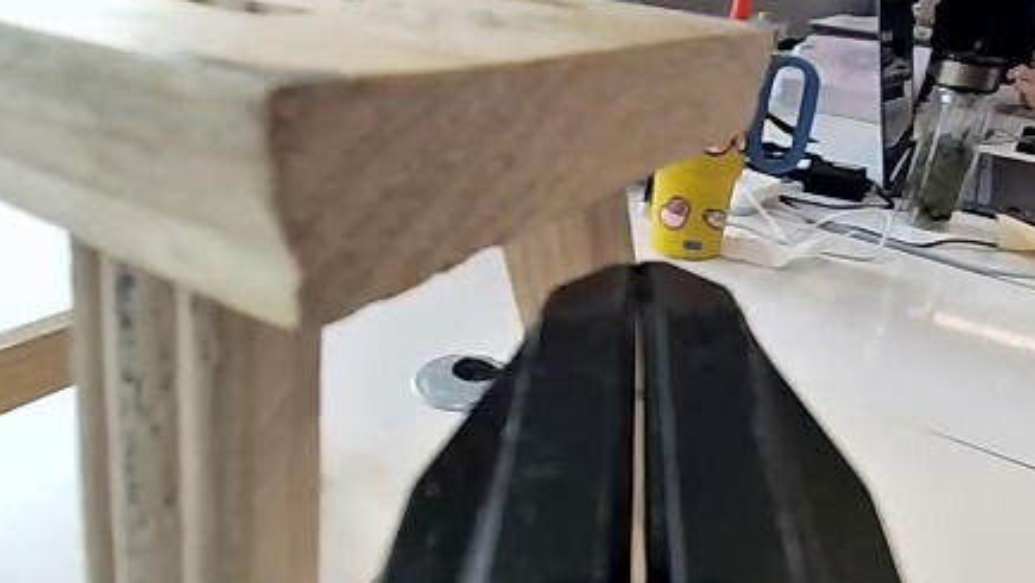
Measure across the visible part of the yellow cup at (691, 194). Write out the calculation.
Physical size ≈ 6.4 cm
Edges: (655, 189), (728, 200)
Apparent size = √((728 - 655)² + (200 - 189)²) = 74 px
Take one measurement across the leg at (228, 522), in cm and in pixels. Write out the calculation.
Physical size ≈ 2.9 cm
Edges: (89, 522), (317, 522)
Apparent size = 317 - 89 = 228 px
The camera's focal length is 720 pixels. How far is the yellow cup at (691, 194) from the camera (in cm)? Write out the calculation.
Depth = focal length · physical size / apparent size = 720 · 6.4 / 74 = 62.3 cm
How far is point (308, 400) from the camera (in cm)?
9.1
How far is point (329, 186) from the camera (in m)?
0.07
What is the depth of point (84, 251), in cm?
8.3
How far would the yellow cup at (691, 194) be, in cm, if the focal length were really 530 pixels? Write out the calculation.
Depth = focal length · physical size / apparent size = 530 · 6.4 / 74 = 45.8 cm
